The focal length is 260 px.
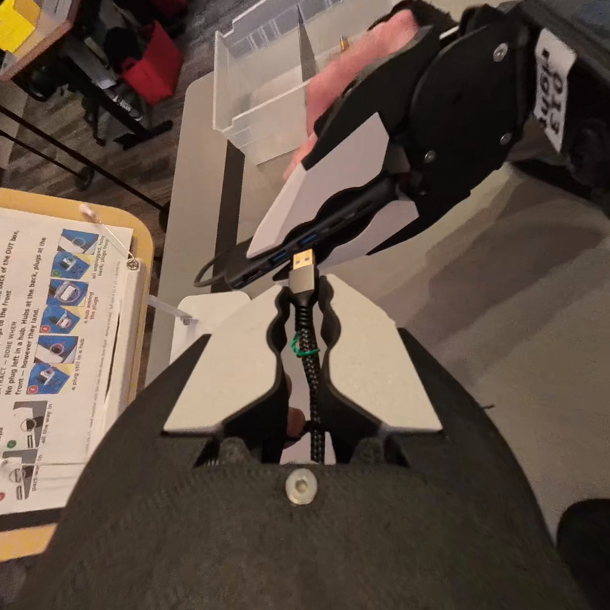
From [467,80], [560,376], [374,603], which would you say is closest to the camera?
[374,603]

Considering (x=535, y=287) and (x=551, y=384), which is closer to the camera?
(x=551, y=384)

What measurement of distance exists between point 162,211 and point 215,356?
1.98 metres

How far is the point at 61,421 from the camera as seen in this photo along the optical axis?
244 millimetres

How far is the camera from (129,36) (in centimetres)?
191.8

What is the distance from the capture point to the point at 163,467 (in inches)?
2.17

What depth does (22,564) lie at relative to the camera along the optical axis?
168.5cm

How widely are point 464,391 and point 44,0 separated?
2.91 m

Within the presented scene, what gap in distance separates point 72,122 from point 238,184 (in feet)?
12.40

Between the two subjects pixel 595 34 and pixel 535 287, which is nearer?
pixel 595 34

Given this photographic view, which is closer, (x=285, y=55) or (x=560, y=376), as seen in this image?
(x=560, y=376)

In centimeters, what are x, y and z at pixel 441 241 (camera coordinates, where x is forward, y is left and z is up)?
(33.3, -17.3, 8.0)

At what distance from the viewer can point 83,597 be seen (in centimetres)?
3.7

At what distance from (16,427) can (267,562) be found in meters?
0.33

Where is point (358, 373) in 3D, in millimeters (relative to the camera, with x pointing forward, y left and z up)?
(77, -16, -20)

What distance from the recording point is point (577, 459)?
0.24 meters

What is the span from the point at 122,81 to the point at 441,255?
11.062 ft

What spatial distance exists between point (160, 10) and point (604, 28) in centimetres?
368.9

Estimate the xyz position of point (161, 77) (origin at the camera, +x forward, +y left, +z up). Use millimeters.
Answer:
(2005, 1109, 1756)

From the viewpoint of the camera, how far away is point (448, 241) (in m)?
0.33

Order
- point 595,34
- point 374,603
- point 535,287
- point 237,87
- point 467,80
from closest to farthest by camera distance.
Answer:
point 374,603
point 595,34
point 467,80
point 535,287
point 237,87

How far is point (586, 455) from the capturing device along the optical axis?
24.3 centimetres

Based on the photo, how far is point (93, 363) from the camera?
0.26 meters
